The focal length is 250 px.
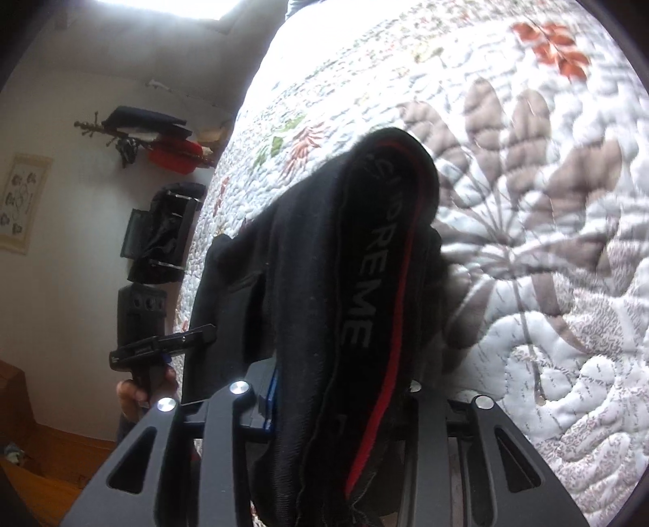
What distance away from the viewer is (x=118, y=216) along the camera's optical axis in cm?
154.7

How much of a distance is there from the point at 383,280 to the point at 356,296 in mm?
10

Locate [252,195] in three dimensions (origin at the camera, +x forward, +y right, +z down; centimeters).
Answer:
(32.0, -9.8, -11.1)

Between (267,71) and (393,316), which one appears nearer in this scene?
(393,316)

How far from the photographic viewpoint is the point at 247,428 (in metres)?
0.064

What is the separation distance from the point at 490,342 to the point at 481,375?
1.3cm

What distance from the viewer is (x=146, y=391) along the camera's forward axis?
0.697 feet

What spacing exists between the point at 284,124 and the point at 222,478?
1.308ft

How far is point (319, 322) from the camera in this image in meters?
0.069

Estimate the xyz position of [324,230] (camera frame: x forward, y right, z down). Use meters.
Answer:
(0.071, 0.000, -0.013)

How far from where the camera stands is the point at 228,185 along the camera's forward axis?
450 millimetres

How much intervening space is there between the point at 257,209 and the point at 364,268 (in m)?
0.242

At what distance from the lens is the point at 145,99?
4.774 ft

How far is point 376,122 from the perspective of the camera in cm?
15.5

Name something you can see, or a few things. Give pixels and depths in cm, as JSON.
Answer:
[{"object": "waistband", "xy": [365, 284], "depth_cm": 8.0}]

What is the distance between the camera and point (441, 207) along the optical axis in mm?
104

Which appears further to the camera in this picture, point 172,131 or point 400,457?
point 172,131

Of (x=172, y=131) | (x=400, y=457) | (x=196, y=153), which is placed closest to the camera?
(x=400, y=457)
